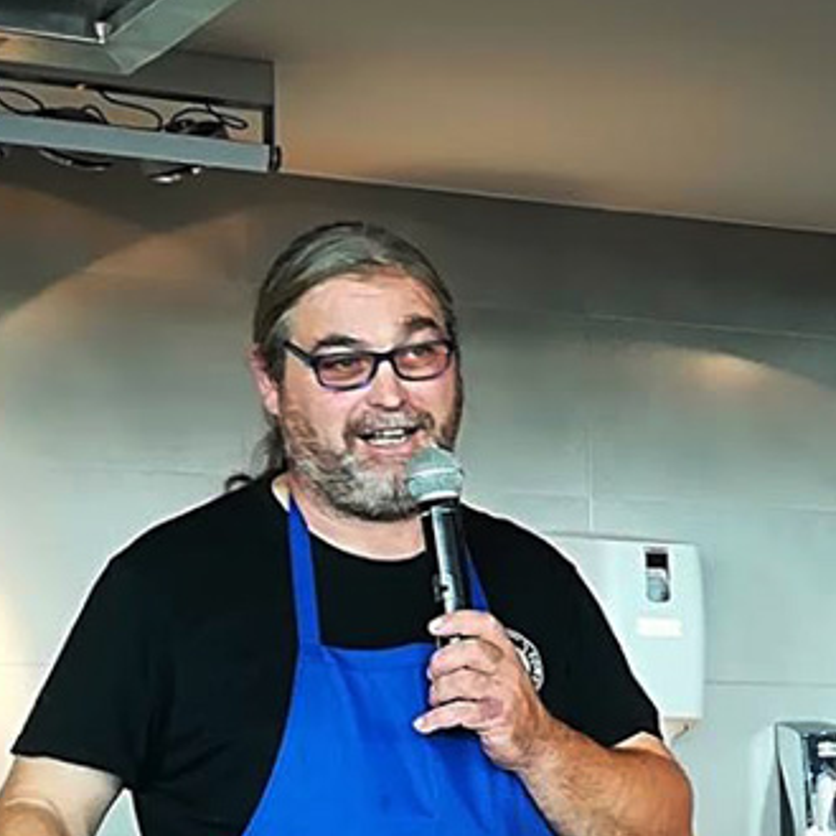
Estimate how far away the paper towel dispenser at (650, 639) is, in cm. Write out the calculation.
Edge pixels: (561, 533), (679, 736)
Physical size ≈ 43.2 cm
Size in pixels = sqrt((679 - 561)^2 + (736 - 533)^2) = 235 px
Focal length ≈ 2860 px
Distance = focal length * physical size / size in pixels = 2860 * 43.2 / 235 = 525.8 cm
